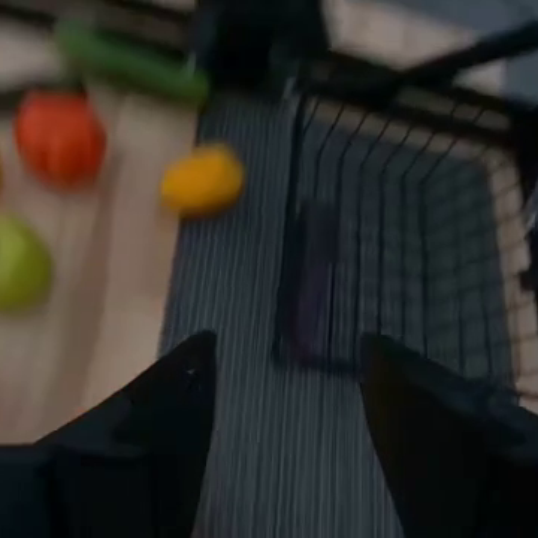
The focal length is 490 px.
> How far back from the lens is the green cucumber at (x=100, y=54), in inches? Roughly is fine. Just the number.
19
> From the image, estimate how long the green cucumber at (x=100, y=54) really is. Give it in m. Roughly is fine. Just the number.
0.16
